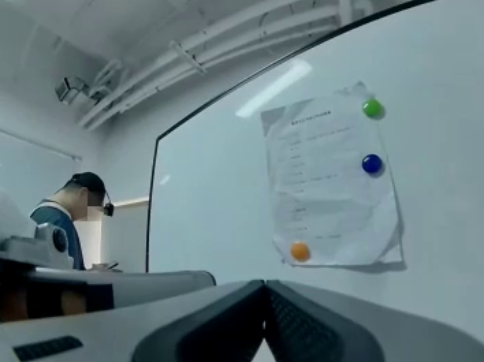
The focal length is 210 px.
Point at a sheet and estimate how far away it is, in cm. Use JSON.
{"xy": [330, 185], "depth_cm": 32.6}
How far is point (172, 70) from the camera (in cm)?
176.3
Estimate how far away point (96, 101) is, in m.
2.35
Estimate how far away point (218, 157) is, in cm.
51.4
